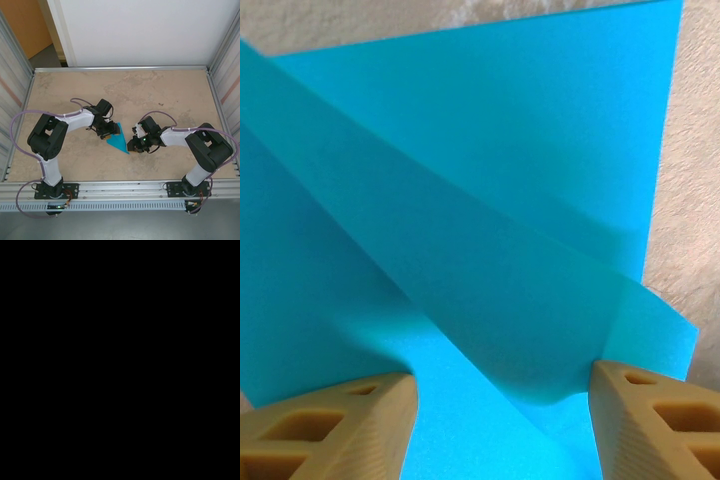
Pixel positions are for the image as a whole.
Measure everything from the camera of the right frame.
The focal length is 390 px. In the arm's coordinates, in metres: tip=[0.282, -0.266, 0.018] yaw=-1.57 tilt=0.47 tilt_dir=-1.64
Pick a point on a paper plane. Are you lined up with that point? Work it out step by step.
Paper plane: at (476, 251)
Spot straight below the gripper: (494, 379)
Error right in the image ≈ -0.003 m
Error up in the image ≈ 0.034 m
Image right, in the arm's axes = (cos(yaw), sin(yaw)) = (cos(-1.57), sin(-1.57)) = (0.001, -1.000)
Image up, in the arm's axes = (-sin(yaw), cos(yaw)) = (1.000, 0.001)
Move = error right × image right + error up × image up = -0.003 × (0.001, -1.000) + 0.034 × (1.000, 0.001) = (0.034, 0.003) m
Goal = tip + move = (0.282, -0.266) + (0.034, 0.003) = (0.316, -0.263) m
Length of the move = √(0.034² + 0.003²) = 0.034 m
Lined up (within 0.02 m)? 0.034 ≥ 0.02, so no
